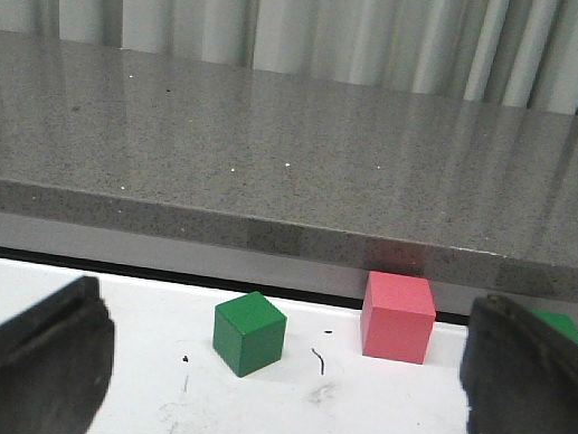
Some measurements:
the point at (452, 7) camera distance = 104.8 cm.
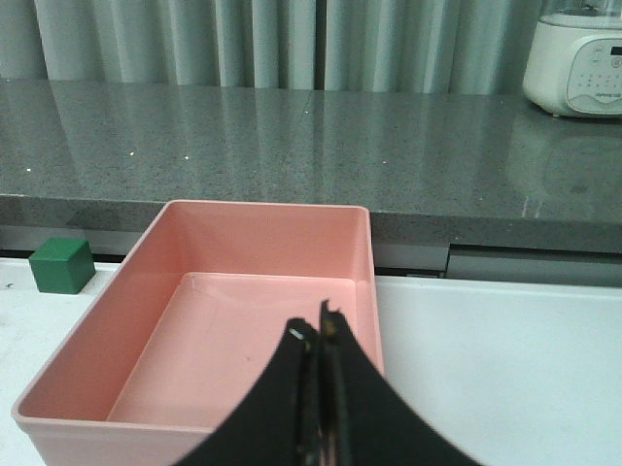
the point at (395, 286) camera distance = 59.5 cm.
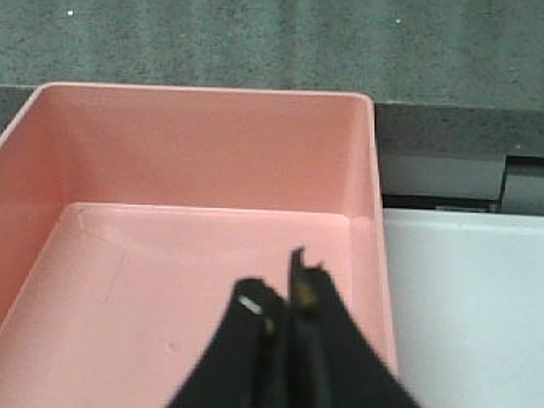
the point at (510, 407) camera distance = 46.5 cm.
